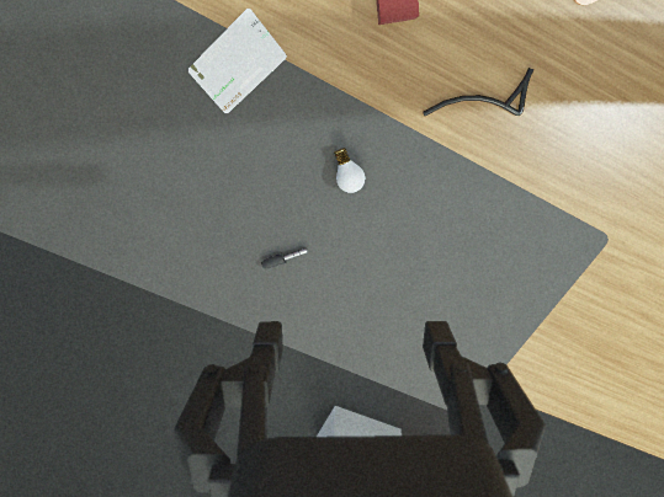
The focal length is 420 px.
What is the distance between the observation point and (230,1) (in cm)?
41.0

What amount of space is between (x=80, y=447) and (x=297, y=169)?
6.407 ft

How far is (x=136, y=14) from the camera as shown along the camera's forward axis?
0.417 metres

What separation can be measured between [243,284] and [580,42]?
44.5cm

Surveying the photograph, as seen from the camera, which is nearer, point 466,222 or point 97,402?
point 466,222

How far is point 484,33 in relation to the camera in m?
0.412

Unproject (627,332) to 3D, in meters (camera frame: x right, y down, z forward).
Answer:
(0.389, 0.111, 0.541)

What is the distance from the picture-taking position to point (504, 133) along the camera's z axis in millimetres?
448

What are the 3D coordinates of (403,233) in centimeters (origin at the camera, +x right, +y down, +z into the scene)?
(8.4, -1.8, 49.5)

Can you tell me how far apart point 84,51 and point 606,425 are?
0.810m

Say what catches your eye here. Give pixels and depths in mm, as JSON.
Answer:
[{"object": "bulb", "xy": [349, 172], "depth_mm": 442}, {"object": "block", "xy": [397, 5], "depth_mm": 379}, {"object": "plug", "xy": [281, 258], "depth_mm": 499}, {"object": "card", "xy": [237, 62], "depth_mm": 429}]

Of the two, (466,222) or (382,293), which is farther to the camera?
(382,293)

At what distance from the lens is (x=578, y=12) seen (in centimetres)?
40.2

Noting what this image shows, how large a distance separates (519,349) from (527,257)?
13.7 cm

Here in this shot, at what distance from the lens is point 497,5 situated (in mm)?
402

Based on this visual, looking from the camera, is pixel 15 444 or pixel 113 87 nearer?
pixel 113 87

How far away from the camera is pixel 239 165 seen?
18.53 inches

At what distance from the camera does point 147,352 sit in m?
1.621
